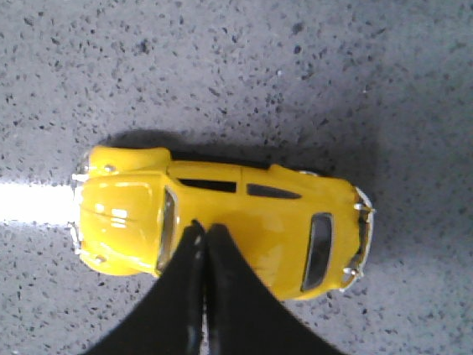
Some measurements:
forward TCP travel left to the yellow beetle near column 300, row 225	1.6 centimetres
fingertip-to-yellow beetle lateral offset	2.9 centimetres to the right
